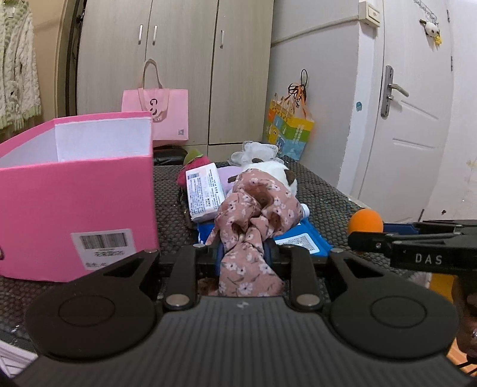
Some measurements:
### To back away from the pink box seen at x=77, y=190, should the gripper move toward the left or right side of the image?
right

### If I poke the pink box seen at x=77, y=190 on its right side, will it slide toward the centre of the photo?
no

